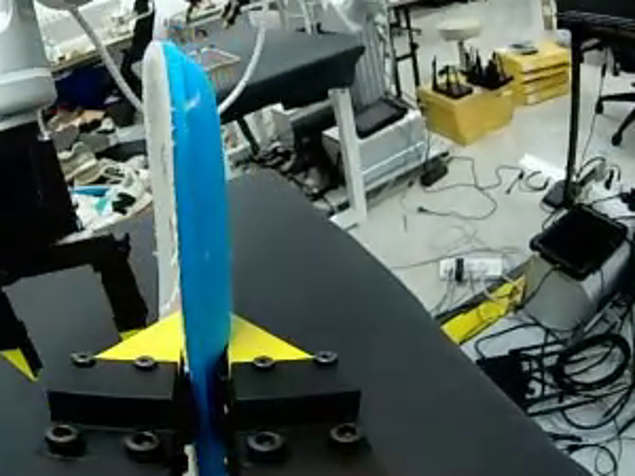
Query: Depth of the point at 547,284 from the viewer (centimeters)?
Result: 106
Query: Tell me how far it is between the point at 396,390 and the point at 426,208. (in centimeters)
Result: 160
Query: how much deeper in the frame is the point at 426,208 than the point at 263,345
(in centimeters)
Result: 183
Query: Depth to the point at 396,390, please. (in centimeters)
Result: 41
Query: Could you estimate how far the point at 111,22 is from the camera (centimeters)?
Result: 376
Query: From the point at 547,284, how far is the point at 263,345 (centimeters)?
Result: 115
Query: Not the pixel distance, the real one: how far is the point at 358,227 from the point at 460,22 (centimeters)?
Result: 190
